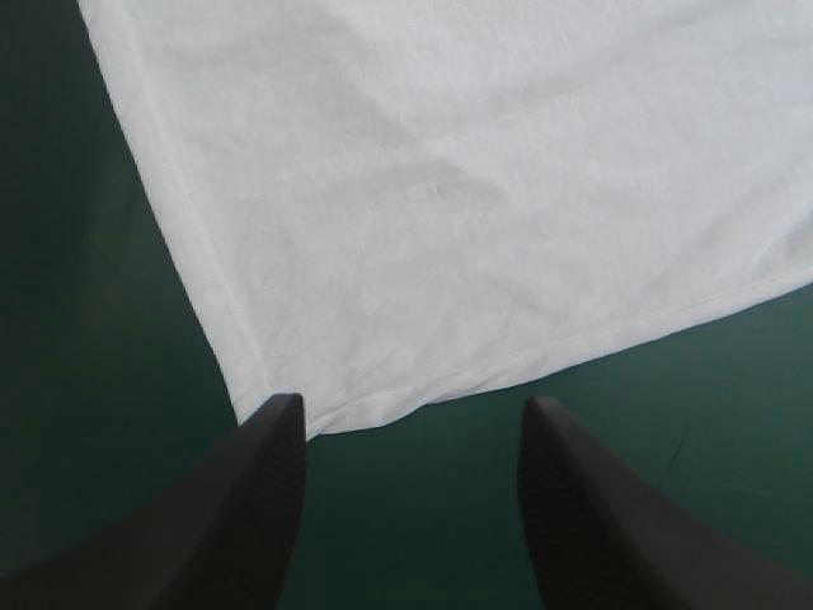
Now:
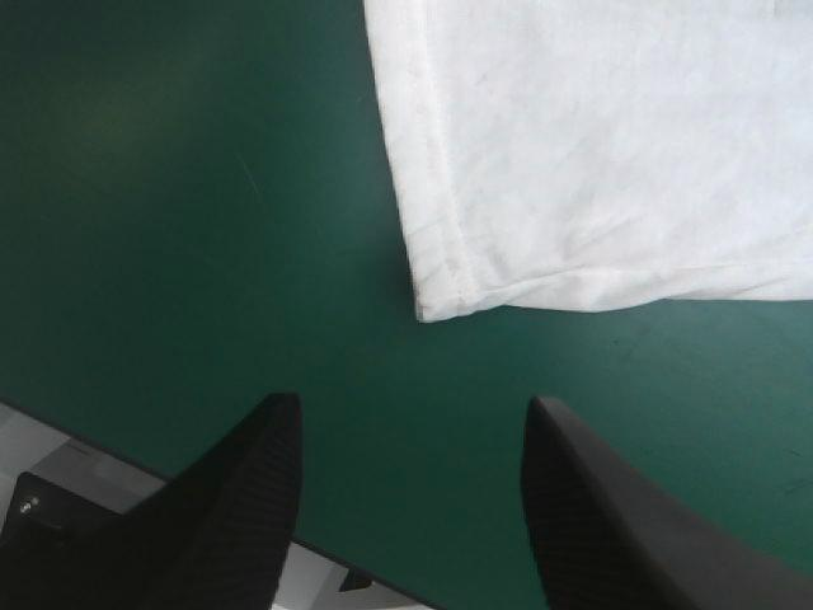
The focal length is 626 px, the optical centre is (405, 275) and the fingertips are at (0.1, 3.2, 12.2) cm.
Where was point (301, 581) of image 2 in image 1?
out of view
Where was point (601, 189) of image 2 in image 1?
[364, 336]
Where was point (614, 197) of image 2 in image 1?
[374, 340]
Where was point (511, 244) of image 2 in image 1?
[310, 391]
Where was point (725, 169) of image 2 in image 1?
[442, 303]
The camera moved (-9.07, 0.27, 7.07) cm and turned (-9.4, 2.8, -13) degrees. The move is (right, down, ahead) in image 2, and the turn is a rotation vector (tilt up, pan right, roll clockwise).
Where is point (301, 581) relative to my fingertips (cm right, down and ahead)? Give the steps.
Same point in image 1: out of view, so can't triangulate
Estimated depth ≈ 22.9 cm
Right of the camera = (x − centre x) × depth ÷ focal length = (301 − 405) × 22.9 ÷ 626 = -3.8 cm
Down from the camera = (y − centre y) × depth ÷ focal length = (581 − 275) × 22.9 ÷ 626 = 11.2 cm
From the fingertips = (right, down, depth) − fingertips = (-3.8, 11.2, 22.9) − (0.1, 3.2, 12.2) = (-3.9, 8.0, 10.7) cm
If I closed now, would that point be between the fingertips? no
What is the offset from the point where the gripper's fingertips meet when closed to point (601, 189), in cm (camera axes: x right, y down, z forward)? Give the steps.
Same point in image 1: (364, 336)
Lens distortion: small
With the camera's turn undone = (364, 336) rotated by (9.4, -2.8, 13) degrees = (332, 220)
Disparity in x = 332 − 601 = -269 px
Pixels from centre = 332 − 405 = -73 px
Depth = (focal length × move right − pixels from centre × move ahead) ÷ disparity = (626 × (-9.07) − (-73) × 7.07) ÷ (-269) = (-5677.82 − (-516.11)) ÷ (-269) = -5161.71 ÷ (-269) = 19.2 cm
Right of the camera = (x − centre x) × depth ÷ focal length = (601 − 405) × 19.2 ÷ 626 = 6.0 cm
Down from the camera = (y − centre y) × depth ÷ focal length = (189 − 275) × 19.2 ÷ 626 = -2.6 cm
From the fingertips = (right, down, depth) − fingertips = (6.0, -2.6, 19.2) − (0.1, 3.2, 12.2) = (5.9, -5.8, 7.0) cm
If I closed now, would that point be between the fingertips? no
